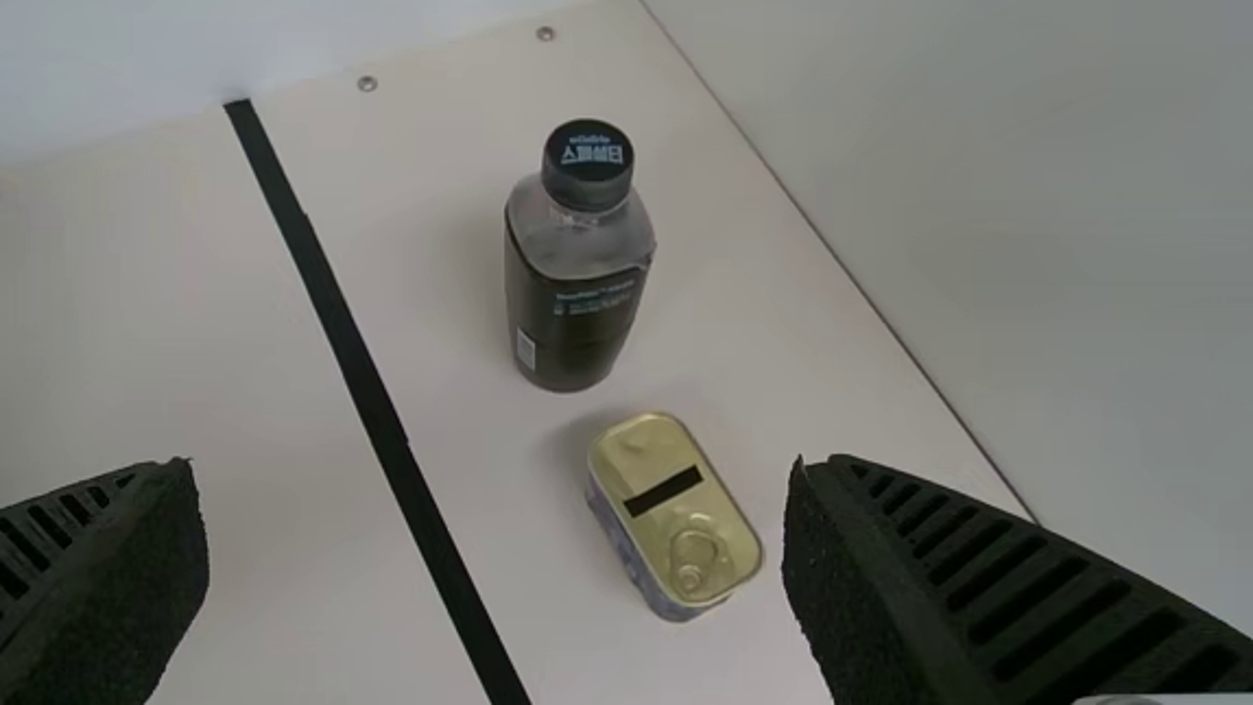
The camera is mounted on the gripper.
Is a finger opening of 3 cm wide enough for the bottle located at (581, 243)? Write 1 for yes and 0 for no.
0
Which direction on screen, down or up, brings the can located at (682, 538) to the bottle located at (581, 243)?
up
